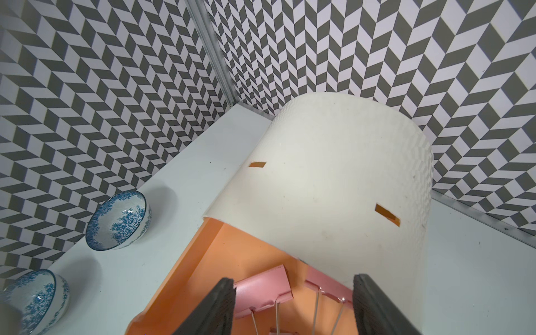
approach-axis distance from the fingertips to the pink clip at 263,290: 0.039 m
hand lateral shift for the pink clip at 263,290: left: 0.018 m
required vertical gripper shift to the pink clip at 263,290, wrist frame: down: 0.066 m
